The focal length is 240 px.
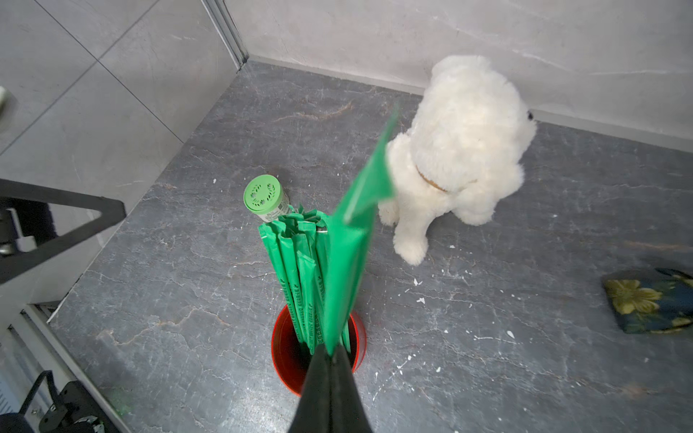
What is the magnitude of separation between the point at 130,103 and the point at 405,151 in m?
0.58

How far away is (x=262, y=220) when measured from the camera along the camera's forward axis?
449mm

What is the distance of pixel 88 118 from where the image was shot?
0.47m

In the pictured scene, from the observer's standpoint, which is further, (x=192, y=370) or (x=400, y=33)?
(x=400, y=33)

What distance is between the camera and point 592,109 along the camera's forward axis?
15.72 inches

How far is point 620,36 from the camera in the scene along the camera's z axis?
0.32m

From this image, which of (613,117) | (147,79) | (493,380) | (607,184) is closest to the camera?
(493,380)

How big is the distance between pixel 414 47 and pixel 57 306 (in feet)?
2.86

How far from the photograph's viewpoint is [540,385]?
0.941 feet

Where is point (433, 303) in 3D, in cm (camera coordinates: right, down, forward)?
(14.1, 11.4, 34.2)

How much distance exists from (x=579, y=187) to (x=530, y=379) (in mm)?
267

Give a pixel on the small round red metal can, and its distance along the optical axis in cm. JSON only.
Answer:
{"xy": [285, 353], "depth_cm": 27.3}

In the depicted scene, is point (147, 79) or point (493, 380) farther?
point (147, 79)

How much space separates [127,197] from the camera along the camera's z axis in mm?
570

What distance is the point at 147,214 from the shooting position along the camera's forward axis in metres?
0.51

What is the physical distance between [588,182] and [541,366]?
0.26 m

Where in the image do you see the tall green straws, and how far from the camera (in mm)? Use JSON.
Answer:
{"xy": [296, 270], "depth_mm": 207}

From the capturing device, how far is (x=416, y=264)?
35.3 cm

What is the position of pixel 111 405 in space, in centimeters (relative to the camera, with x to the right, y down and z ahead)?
(-34.7, 27.5, 37.8)

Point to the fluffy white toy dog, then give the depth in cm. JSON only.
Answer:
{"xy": [461, 150], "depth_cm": 20.8}
